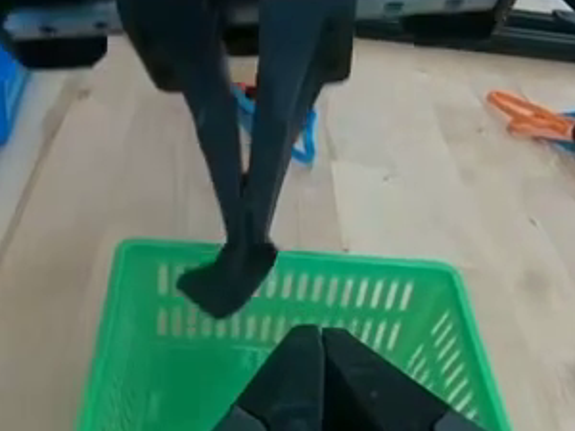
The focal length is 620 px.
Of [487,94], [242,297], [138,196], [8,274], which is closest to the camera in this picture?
[242,297]

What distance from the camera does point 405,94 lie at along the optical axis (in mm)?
528

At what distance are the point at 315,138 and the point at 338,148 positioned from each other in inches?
0.73

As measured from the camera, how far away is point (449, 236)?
15.39 inches

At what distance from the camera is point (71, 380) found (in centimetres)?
27.2

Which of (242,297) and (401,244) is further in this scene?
(401,244)

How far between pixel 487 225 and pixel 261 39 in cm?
26.0

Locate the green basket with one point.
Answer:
(148, 380)

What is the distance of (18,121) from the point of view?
0.418 metres

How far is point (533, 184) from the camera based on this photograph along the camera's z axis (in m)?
0.451

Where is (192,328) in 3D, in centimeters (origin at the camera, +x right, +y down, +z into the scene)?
(-4.5, 5.3, 28.9)

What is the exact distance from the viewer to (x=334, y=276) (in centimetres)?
28.0

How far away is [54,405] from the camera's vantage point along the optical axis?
0.261 metres

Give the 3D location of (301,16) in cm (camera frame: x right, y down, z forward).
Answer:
(0.4, -6.0, 19.1)

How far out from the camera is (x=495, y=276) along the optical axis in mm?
368

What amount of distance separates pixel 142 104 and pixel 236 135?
0.285 meters

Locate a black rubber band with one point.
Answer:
(207, 290)

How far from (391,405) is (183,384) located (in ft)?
0.713

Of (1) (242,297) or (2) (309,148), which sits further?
(2) (309,148)
